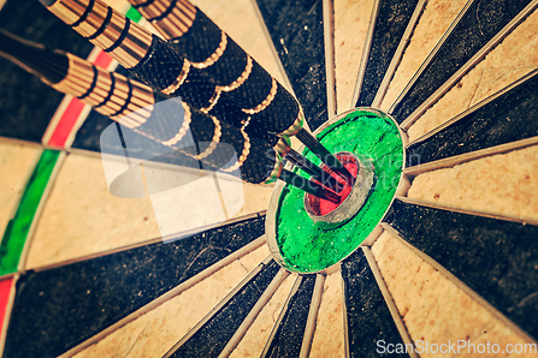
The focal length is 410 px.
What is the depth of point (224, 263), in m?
0.082
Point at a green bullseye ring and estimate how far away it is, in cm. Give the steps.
Pixel: (347, 237)
Edges: (285, 267), (392, 119)
Span in the image = sqrt((392 - 285)**2 + (267 - 119)**2) = 183 px
Real span ~ 3.4 cm
Depth = focal length * real span / span in the image = 410 * 3.4 / 183 = 7.6 cm
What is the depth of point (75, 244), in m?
0.085
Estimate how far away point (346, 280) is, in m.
0.067
